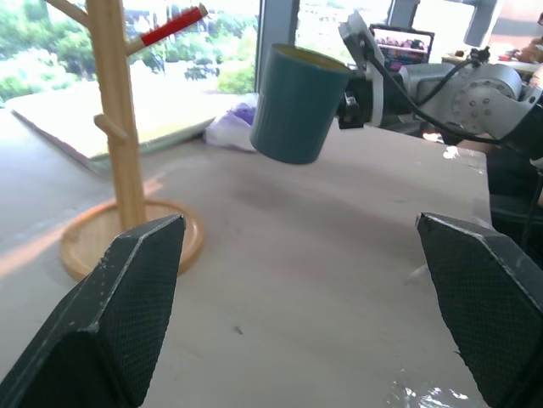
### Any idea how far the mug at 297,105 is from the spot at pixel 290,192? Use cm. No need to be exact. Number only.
12

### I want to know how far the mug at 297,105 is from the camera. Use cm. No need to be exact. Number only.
32

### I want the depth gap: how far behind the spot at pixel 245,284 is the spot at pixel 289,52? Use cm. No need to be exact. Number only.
7

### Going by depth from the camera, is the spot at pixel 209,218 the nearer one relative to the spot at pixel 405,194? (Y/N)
Y.

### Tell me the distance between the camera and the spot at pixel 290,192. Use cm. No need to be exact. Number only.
42

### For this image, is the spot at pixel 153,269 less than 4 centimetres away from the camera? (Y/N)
N.

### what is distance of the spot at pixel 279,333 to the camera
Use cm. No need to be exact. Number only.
23

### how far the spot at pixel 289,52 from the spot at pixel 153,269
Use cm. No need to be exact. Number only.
32

